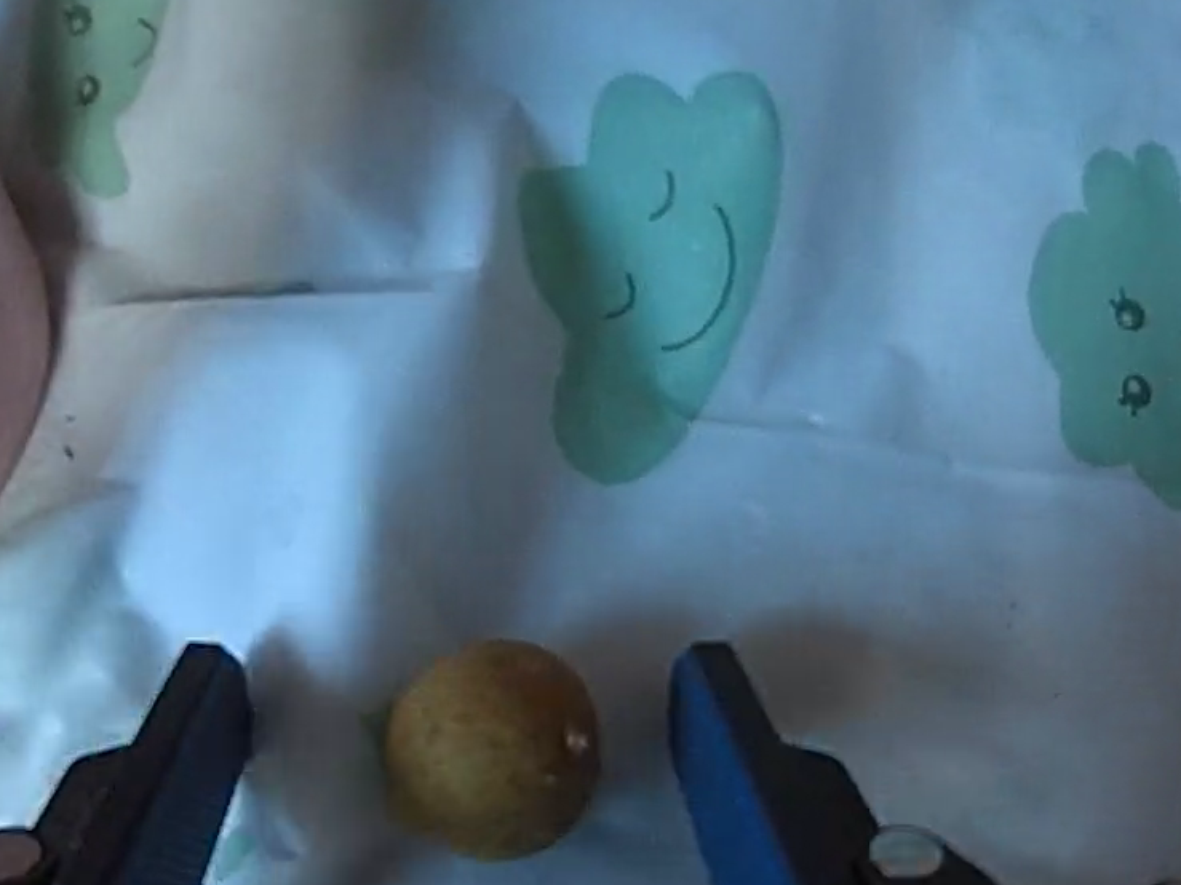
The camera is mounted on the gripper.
From this vantage point, how far off is the small dull brownish fruit, in cm?
In camera coordinates, the small dull brownish fruit has a depth of 10.0 cm.
need width of the small dull brownish fruit
(in cm)
A gripper closing on the small dull brownish fruit needs an opening of about 2.5 cm.
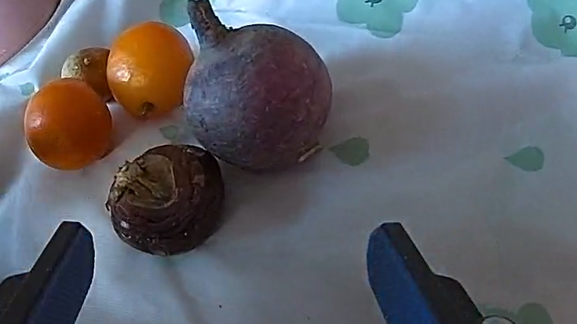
From this vantage point, how far off is the dark brown husked fruit located at [165, 197], in cm?
In camera coordinates, the dark brown husked fruit located at [165, 197] has a depth of 14.4 cm.
need width of the dark brown husked fruit located at [165, 197]
(in cm)
A gripper closing on the dark brown husked fruit located at [165, 197] needs an opening of about 3.8 cm.
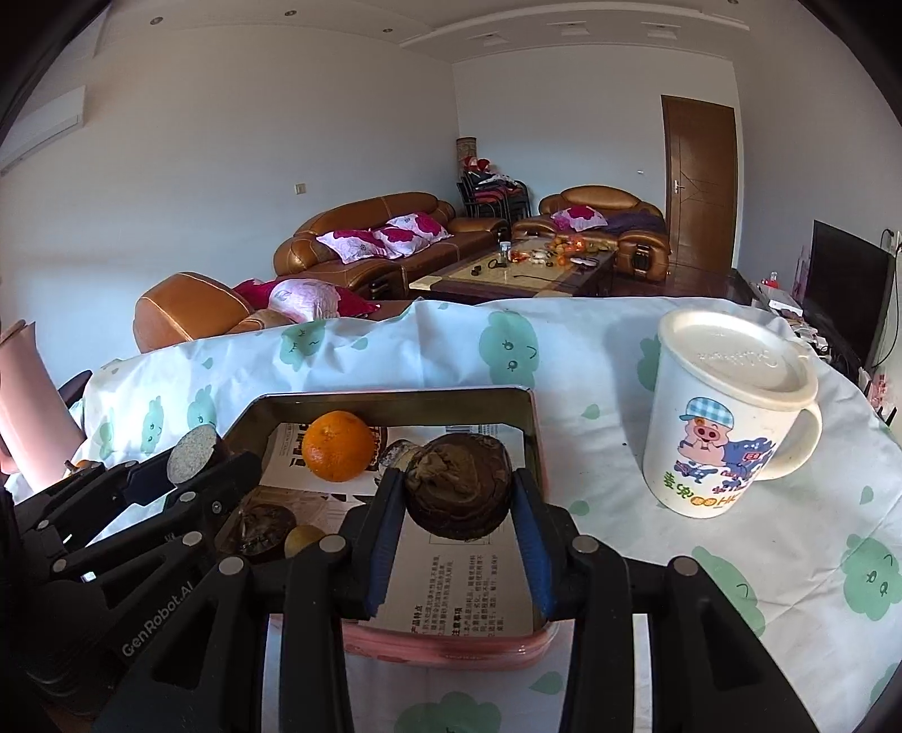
From this vantage point, how far off is the soft brown fruit, in cm?
In camera coordinates, the soft brown fruit has a depth of 10.6 cm.
need width of the soft brown fruit
(in cm)
A gripper closing on the soft brown fruit needs an opening of about 3.5 cm.
